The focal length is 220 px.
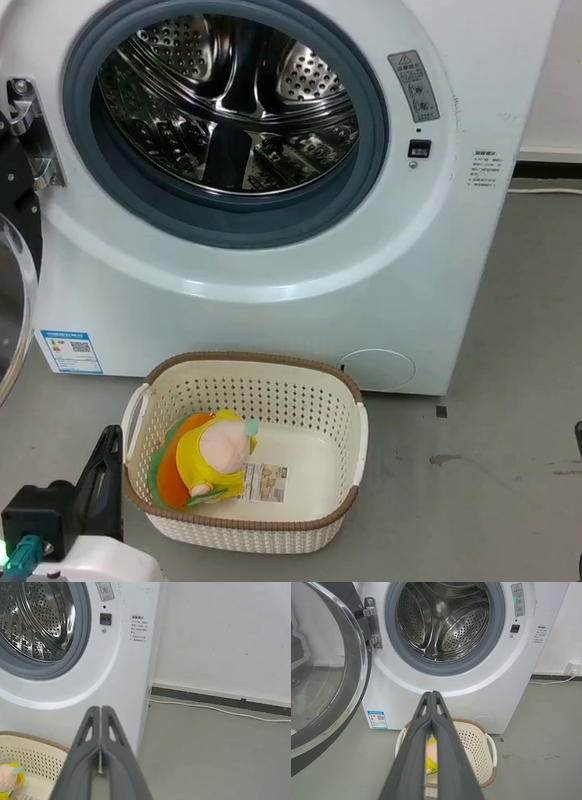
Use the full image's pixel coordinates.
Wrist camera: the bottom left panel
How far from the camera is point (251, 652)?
95.4cm

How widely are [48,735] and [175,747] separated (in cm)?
45.6

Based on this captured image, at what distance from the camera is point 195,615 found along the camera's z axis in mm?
903

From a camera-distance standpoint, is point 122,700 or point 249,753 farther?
point 249,753

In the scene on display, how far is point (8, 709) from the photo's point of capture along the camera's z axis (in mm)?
559

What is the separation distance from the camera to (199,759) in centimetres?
79.6

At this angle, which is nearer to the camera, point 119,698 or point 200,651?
point 119,698

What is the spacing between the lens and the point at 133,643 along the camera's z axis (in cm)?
42.2

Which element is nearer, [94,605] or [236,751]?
[94,605]

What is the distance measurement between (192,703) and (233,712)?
171 millimetres

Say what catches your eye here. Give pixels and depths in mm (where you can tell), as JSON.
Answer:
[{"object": "white washing machine", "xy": [24, 697], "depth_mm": 548}, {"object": "steel drum", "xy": [24, 607]}, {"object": "floor", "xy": [236, 787], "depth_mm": 720}]

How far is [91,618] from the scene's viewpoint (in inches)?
16.97

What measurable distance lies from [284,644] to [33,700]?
90.8cm

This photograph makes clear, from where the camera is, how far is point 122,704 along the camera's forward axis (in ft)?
1.627

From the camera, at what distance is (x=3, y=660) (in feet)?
1.665

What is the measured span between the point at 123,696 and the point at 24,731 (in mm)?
347

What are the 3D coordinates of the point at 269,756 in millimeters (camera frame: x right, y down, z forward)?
(421, 225, 854)

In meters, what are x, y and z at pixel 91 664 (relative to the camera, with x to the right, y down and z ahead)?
(-0.120, -0.060, 0.476)
